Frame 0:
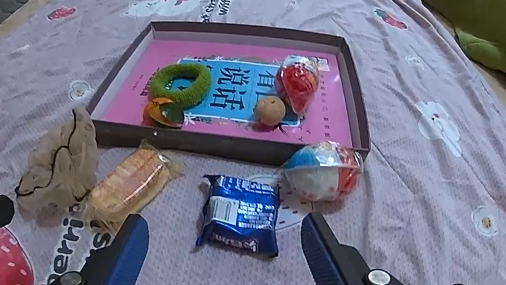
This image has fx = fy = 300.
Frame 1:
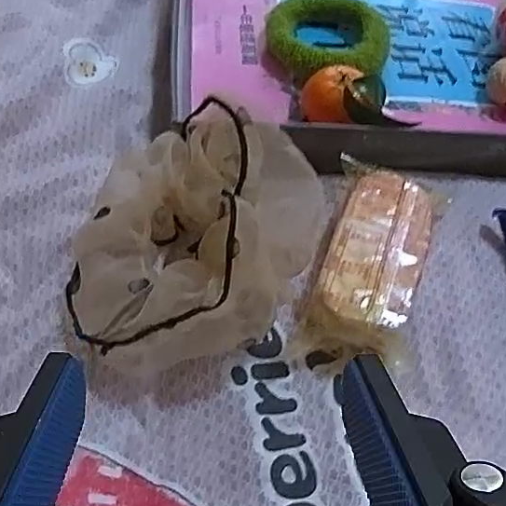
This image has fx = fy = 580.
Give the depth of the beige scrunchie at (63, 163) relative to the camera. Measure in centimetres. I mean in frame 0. 23.3 centimetres
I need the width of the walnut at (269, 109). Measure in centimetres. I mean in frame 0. 3.3 centimetres
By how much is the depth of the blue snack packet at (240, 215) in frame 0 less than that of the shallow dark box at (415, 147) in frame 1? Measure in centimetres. 4.3 centimetres
